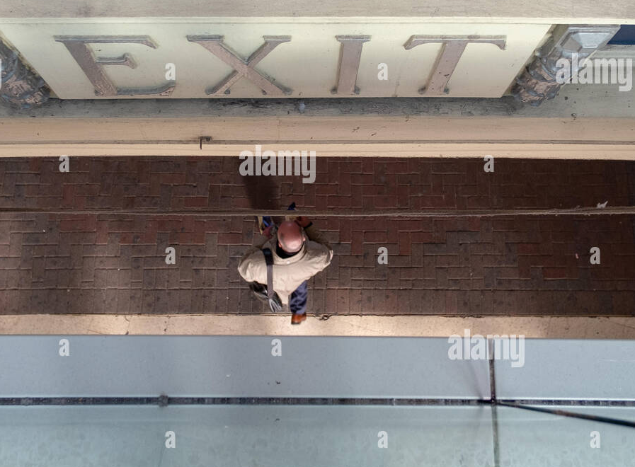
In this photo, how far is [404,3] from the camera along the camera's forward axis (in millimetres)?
2324

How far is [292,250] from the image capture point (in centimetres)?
414

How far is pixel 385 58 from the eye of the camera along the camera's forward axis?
2.81m

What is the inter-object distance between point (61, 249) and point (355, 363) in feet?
13.1

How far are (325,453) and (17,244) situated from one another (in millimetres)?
4406

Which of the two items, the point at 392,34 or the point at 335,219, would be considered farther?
the point at 335,219

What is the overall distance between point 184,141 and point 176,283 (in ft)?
6.55

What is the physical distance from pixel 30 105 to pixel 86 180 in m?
2.13

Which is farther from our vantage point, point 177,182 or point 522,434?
point 177,182

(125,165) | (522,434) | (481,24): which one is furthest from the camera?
(125,165)

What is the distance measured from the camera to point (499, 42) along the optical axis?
104 inches

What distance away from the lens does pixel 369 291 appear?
5345mm

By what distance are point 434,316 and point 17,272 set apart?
13.0 feet

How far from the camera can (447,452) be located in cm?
193

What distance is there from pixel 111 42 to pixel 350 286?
3.40 metres

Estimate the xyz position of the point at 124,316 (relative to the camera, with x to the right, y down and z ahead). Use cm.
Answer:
(-181, 78, 517)

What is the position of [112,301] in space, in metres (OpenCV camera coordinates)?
(-1.93, 0.64, 5.18)

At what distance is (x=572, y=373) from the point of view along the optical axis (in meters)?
2.28

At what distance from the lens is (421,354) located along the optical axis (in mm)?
2234

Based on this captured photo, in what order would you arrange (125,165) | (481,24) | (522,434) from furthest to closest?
(125,165) > (481,24) > (522,434)

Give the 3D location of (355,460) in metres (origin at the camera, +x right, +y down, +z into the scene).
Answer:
(0.12, 0.74, 1.90)

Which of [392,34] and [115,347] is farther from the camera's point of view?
[392,34]

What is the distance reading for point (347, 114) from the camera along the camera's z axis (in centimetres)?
339
